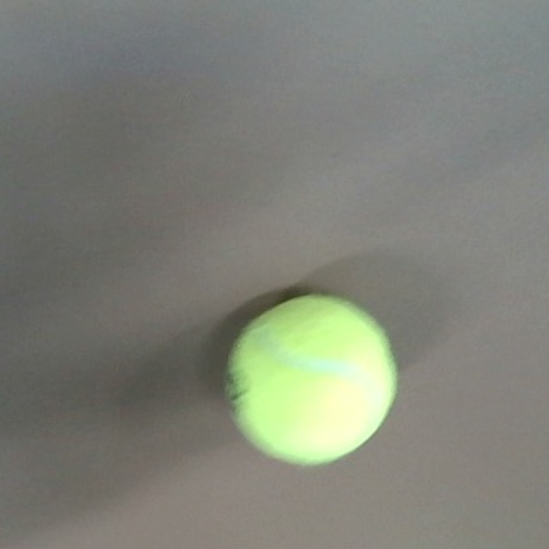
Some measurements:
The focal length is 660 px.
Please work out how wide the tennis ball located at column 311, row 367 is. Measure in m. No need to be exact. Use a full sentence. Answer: The tennis ball located at column 311, row 367 has a width of 0.07 metres.
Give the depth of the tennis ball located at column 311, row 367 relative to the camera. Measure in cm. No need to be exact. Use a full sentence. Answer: Along the camera's viewing axis, the tennis ball located at column 311, row 367 is 25 centimetres out.
